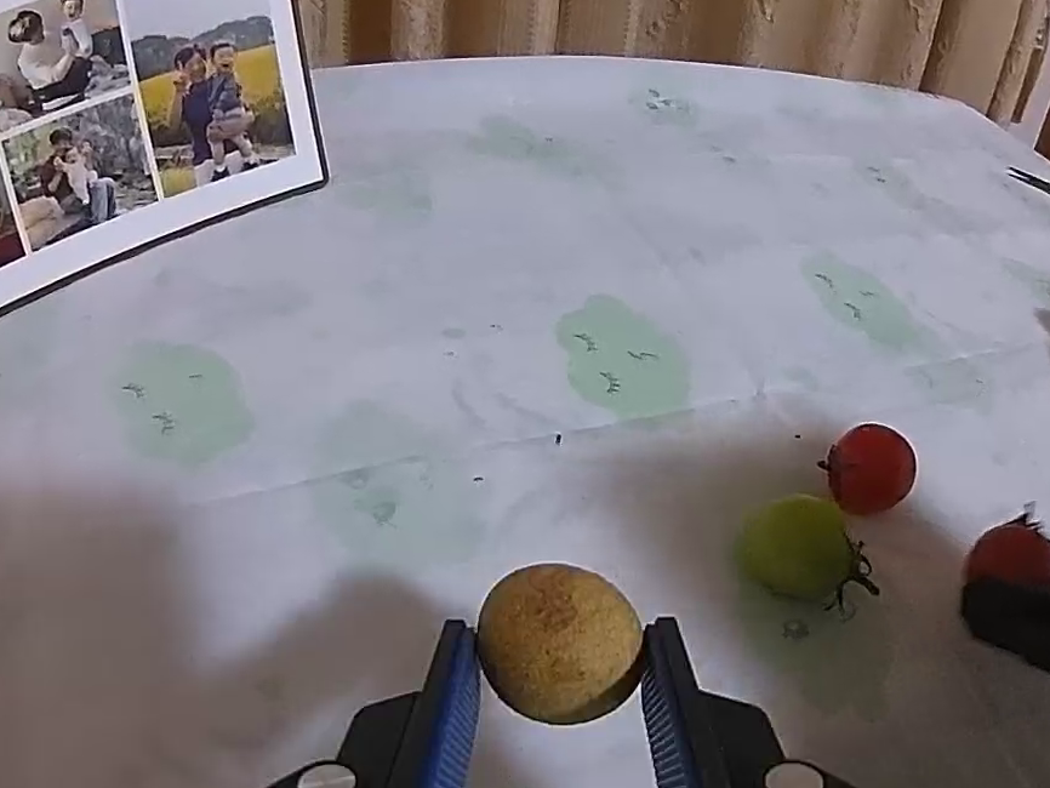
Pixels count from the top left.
Operator: Scanning the photo bottom row first and moving up, which gets encountered later, the brown round fruit at x=557, y=627 or the small red tomato at x=873, y=463?
Robot: the small red tomato
Operator: From the camera's view, the space between the small red tomato at x=873, y=463 and the brown round fruit at x=557, y=627 lies on which side of the small red tomato at x=873, y=463, right or left?
Robot: left
Operator: If the camera were level and pointing due north, would the small red tomato at x=873, y=463 be toward the west or east?
Robot: east
Operator: Would the brown round fruit at x=557, y=627 need a longer hook than the small red tomato at x=873, y=463 to pull it in to the camera?
Robot: no
Operator: Suppose the brown round fruit at x=557, y=627 and the green tomato at x=793, y=546 were shifted, keeping their distances from the camera, so it looked straight through both. Which would be at the back, the brown round fruit at x=557, y=627 or the green tomato at x=793, y=546?
Robot: the green tomato
Operator: If the brown round fruit at x=557, y=627 should be pushed away from the green tomato at x=793, y=546, do the fingers go on its right or left side in the camera image?
Robot: right
